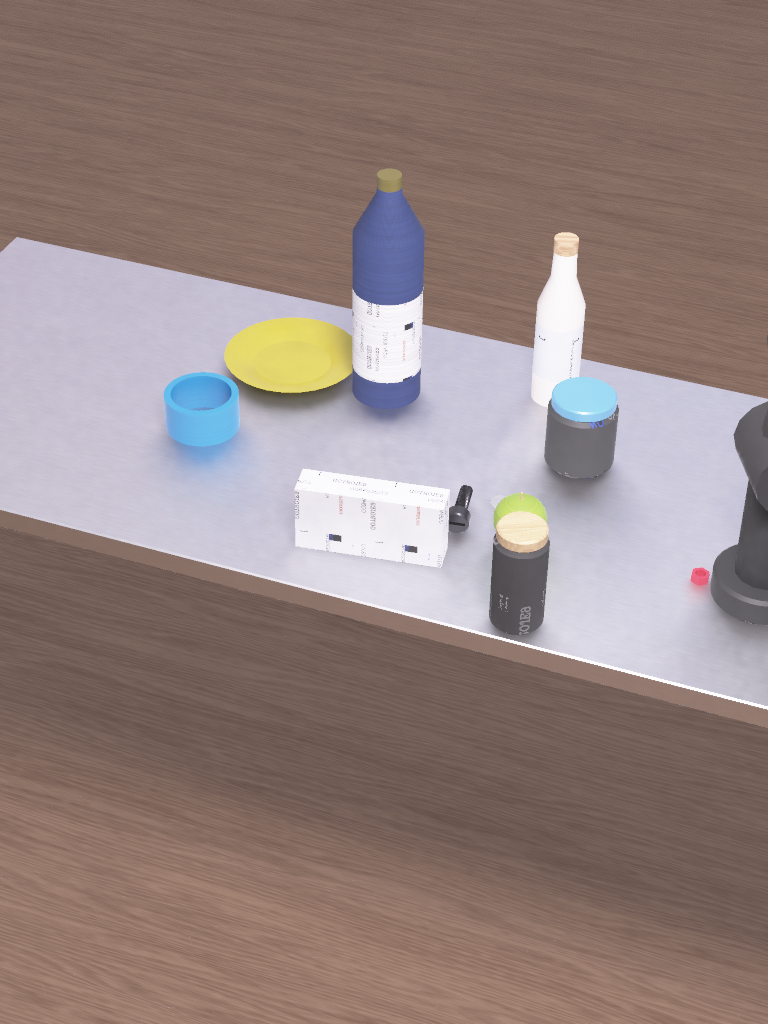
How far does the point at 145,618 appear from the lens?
11.029 feet

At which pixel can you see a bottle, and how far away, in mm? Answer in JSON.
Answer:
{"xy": [387, 298], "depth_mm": 2354}

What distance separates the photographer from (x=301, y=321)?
2588 mm

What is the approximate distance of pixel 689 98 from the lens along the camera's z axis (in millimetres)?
4980

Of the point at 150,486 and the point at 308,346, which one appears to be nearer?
the point at 150,486

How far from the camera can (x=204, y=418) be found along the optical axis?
7.751 feet

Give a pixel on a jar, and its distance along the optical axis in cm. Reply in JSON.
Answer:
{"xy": [519, 573], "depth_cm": 205.8}

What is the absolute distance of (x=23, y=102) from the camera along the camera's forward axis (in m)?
4.917

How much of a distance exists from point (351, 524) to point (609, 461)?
13.86 inches

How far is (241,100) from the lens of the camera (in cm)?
494.1

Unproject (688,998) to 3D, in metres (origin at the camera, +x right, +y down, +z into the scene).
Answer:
(0.433, 0.691, 2.736)

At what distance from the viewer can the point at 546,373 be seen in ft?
7.984

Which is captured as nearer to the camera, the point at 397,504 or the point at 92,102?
the point at 397,504

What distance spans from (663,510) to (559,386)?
0.639 ft

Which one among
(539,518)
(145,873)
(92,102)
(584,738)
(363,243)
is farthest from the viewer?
(92,102)

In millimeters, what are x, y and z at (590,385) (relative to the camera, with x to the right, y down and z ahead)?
(250, -153, 2327)

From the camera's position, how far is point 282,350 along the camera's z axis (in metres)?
2.552

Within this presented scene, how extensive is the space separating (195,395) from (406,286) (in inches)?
12.16

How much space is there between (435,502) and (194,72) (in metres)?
3.168
